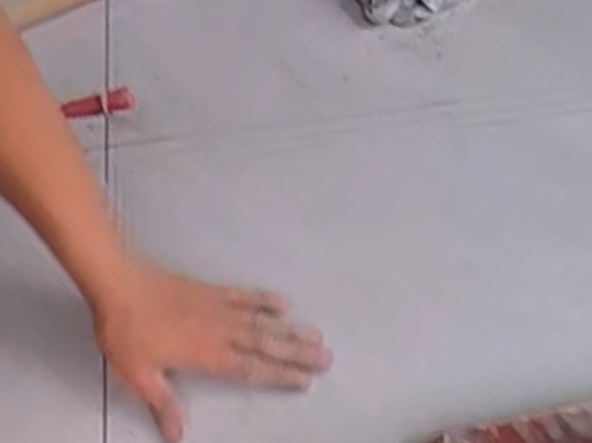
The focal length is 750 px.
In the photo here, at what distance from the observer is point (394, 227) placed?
0.687 meters

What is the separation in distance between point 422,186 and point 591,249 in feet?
2.396

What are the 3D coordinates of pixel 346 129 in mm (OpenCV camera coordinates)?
(50, -91, 745)

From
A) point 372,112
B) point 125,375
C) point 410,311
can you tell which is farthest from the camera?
point 372,112

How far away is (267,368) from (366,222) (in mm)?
186

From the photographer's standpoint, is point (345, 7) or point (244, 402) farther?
point (345, 7)

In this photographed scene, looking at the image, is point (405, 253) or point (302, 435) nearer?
point (302, 435)

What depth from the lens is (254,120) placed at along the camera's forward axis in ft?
2.498

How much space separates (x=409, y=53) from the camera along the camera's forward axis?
795 millimetres

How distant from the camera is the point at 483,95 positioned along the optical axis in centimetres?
80.1

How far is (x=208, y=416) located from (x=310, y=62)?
0.410 metres

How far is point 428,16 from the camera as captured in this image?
2.627ft

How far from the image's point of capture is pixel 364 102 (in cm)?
75.8

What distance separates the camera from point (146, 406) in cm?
56.0

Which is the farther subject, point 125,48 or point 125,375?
point 125,48

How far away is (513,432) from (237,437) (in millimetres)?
196

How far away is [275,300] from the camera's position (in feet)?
2.003

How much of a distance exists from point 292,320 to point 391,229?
14.3cm

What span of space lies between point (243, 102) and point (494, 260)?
30.5cm

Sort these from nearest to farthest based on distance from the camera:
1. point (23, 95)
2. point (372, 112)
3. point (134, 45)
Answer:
point (23, 95) → point (372, 112) → point (134, 45)

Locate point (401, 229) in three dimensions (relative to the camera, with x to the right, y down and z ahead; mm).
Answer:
(97, 8, 683)

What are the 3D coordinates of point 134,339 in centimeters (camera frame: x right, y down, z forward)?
(-11.3, 8.3, 53.7)

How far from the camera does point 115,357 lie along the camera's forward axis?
0.538 m
